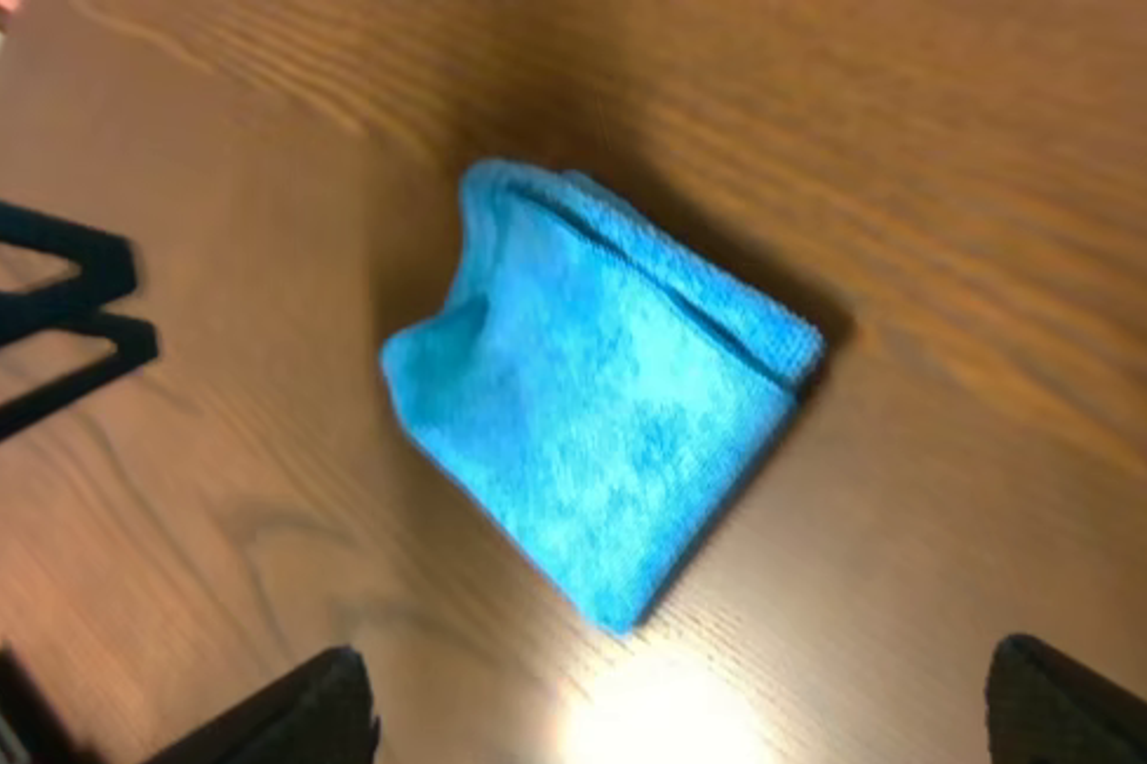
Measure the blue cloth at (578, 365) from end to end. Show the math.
Actual size ~ 12.7 cm
Opposite edges: (484, 506), (666, 235)
Size in pixels = sqrt((666 - 484)**2 + (506 - 235)**2) = 326 px
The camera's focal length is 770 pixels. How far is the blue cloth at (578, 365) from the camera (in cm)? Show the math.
Distance from the camera = focal length * actual size / size in pixels = 770 * 12.7 / 326 = 30.0 cm
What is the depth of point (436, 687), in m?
0.336
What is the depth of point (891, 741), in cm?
25.7
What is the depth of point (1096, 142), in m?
0.262
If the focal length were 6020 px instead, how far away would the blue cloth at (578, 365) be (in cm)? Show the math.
Distance from the camera = focal length * actual size / size in pixels = 6020 * 12.7 / 326 = 234.5 cm
